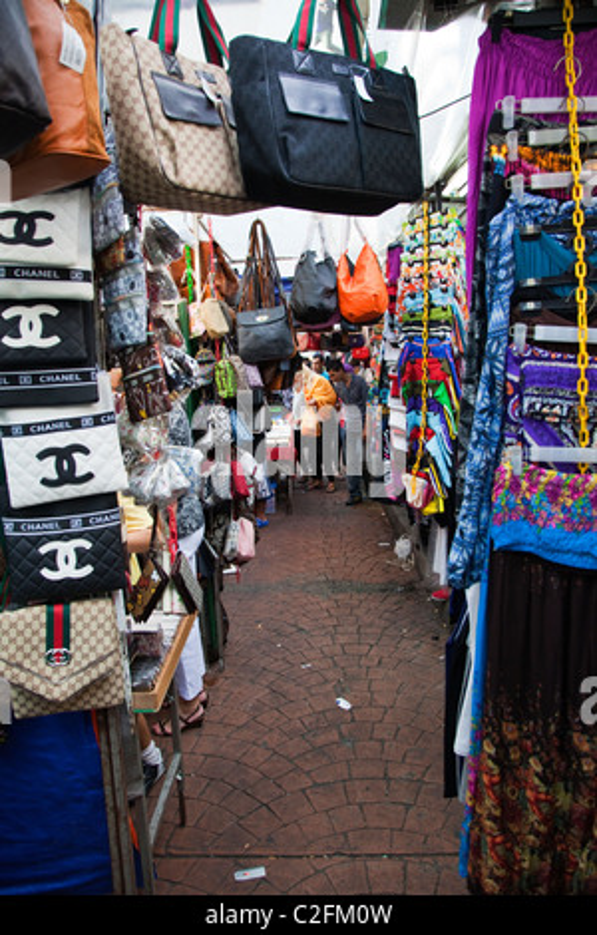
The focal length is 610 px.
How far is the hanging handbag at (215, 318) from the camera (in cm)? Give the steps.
Opposite edges: (208, 297), (222, 338)
Real size ≈ 31.5 cm
Size in the image = sqrt((222 - 208)^2 + (338 - 297)^2) = 43 px
Depth = focal length * real size / size in the image = 610 * 31.5 / 43 = 446.9 cm
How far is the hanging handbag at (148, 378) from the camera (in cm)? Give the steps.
Opposite edges: (148, 334), (163, 414)
Real size ≈ 35.4 cm
Size in the image = sqrt((163 - 148)^2 + (414 - 334)^2) = 81 px
Depth = focal length * real size / size in the image = 610 * 35.4 / 81 = 266.6 cm
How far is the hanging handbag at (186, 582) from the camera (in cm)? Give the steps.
Opposite edges: (174, 561), (200, 612)
Real size ≈ 26.6 cm
Size in the image = sqrt((200 - 174)^2 + (612 - 561)^2) = 57 px
Depth = focal length * real size / size in the image = 610 * 26.6 / 57 = 284.7 cm
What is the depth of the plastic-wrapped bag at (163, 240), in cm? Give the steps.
Opposite edges: (157, 215), (157, 265)
Real size ≈ 25.2 cm
Size in the image = 265 - 215 = 50 px
Depth = focal length * real size / size in the image = 610 * 25.2 / 50 = 307.4 cm
